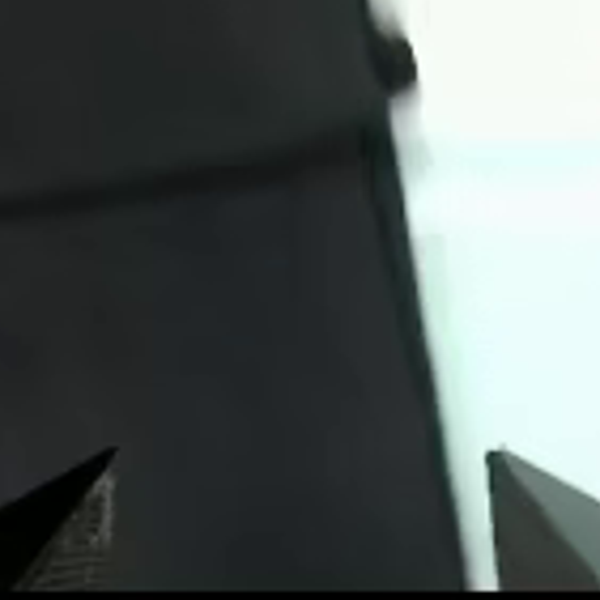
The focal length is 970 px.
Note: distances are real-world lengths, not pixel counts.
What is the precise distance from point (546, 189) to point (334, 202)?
5.5 cm

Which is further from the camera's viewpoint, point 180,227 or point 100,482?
point 180,227

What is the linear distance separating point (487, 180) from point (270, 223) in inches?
2.44

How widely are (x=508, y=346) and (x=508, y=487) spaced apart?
0.073m

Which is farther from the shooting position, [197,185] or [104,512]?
[197,185]

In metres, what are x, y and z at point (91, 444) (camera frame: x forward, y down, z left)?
(0.341, 0.051, 0.073)

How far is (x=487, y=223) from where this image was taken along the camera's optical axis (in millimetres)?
235

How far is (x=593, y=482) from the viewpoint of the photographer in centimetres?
25.8

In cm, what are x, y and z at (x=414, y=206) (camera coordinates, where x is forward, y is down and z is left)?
(24.1, -2.3, -2.8)

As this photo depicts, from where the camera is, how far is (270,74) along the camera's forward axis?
239 millimetres

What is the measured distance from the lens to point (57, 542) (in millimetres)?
156

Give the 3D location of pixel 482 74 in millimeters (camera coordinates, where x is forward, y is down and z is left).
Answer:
(216, -50, -41)

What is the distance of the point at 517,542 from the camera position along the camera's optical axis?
0.178 metres

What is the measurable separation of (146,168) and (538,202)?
109 mm

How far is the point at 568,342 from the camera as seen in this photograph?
241mm

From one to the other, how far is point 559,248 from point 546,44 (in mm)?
49

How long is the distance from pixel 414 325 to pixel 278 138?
61 mm

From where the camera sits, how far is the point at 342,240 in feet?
0.837

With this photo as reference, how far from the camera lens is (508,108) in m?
0.218

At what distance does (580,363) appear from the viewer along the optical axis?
243 mm

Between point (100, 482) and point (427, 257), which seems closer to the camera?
point (100, 482)
